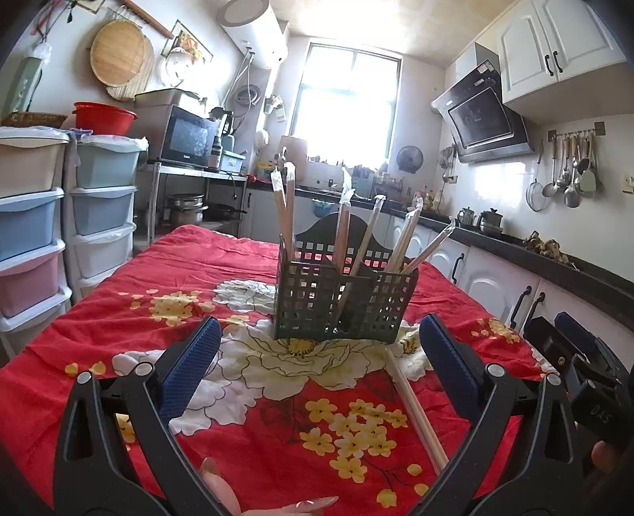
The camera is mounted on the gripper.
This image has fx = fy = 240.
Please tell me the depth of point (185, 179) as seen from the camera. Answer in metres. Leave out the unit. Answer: 1.603
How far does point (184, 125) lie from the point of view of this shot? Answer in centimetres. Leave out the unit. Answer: 91.4
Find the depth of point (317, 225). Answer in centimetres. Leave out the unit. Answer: 33.2
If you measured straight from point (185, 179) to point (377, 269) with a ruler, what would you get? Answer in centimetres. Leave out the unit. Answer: 174.8
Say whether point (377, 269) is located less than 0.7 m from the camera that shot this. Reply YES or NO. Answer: YES
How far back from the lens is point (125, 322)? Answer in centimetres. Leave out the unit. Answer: 22.1
